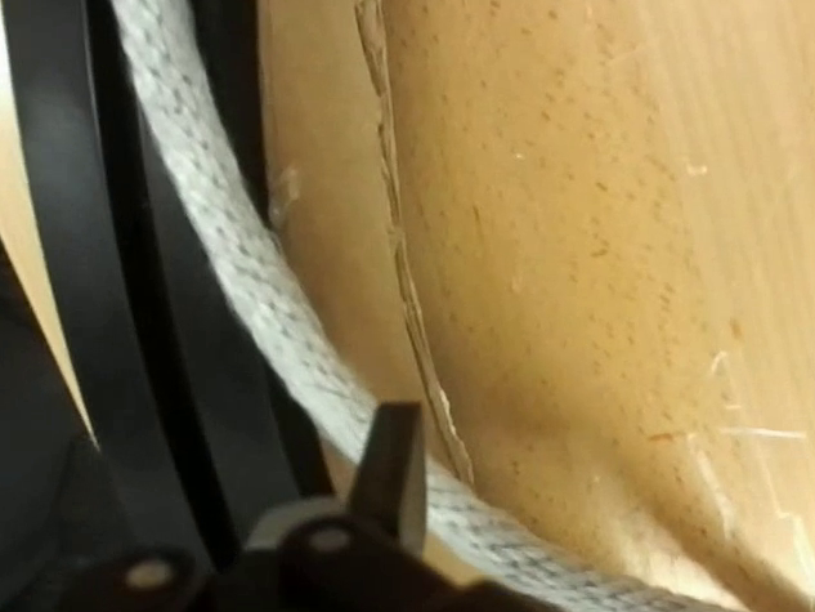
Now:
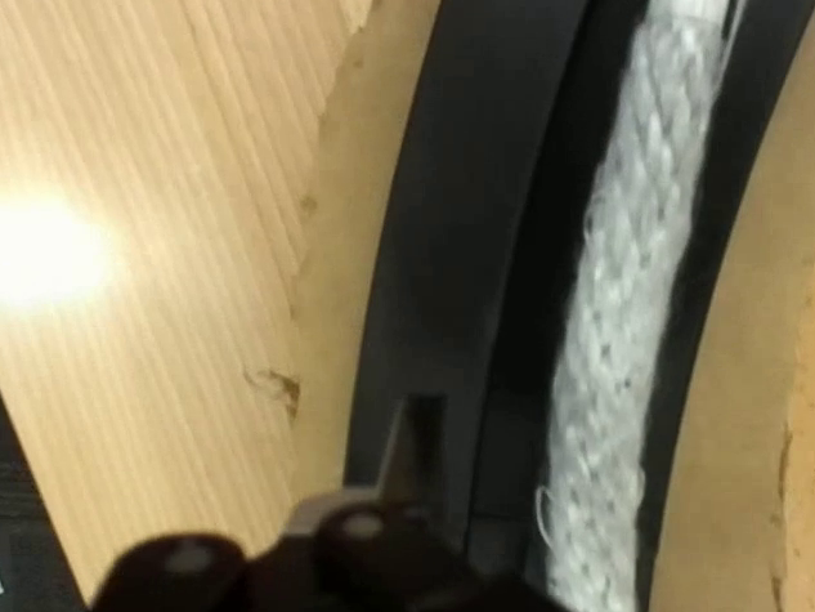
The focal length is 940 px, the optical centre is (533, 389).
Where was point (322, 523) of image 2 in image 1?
on the gripper
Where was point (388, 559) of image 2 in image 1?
on the gripper
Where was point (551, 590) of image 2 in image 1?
out of view
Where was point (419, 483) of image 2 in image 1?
on the gripper
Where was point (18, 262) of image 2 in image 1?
out of view
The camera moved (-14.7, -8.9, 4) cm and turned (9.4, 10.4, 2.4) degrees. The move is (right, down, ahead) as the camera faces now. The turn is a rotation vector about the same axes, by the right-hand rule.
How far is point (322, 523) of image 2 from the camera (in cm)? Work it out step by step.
In image 1: it moves with the camera, so can't triangulate
Depth by eye ~ 11.7 cm
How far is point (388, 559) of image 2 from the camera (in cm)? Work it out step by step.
In image 1: it moves with the camera, so can't triangulate
Depth by eye ~ 10.8 cm
